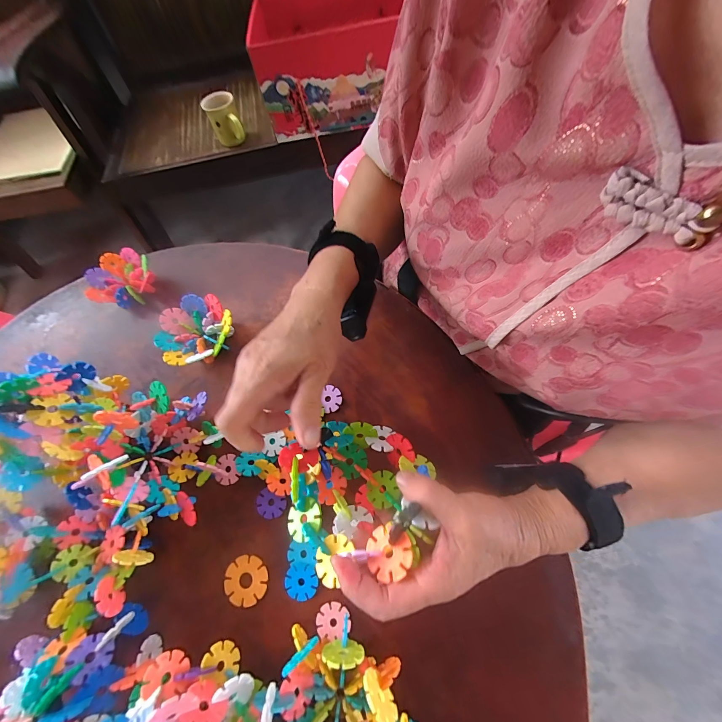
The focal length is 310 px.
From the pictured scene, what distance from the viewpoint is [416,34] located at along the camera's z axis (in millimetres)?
189

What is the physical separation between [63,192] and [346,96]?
0.772 m

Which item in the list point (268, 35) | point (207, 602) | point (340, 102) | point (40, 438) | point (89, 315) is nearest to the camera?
point (40, 438)

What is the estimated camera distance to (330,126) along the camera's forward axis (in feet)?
2.443

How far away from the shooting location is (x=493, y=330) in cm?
22.2

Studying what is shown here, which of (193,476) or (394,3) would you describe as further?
(394,3)

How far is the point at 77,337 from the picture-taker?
0.424 metres

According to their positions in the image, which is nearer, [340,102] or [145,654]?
[145,654]

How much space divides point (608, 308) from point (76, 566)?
48.6cm

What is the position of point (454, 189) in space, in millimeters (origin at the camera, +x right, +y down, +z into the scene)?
(61, -113, 206)

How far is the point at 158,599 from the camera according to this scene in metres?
0.318

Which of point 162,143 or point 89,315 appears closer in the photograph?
point 89,315

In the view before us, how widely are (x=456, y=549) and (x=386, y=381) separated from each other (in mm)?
192

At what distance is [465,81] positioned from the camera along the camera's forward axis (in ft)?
0.576

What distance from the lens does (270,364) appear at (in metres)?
0.217

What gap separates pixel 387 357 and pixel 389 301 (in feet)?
0.248

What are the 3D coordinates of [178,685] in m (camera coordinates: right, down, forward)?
(-0.142, 0.253, 0.244)

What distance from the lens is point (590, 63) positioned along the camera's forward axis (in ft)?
0.425

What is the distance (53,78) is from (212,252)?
2.474 feet

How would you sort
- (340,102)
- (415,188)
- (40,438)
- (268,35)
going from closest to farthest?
(415,188) → (40,438) → (268,35) → (340,102)

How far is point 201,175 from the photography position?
80.6 cm

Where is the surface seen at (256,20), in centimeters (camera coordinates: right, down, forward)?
(-21.5, -69.8, 64.3)

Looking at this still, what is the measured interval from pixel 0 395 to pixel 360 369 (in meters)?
0.324
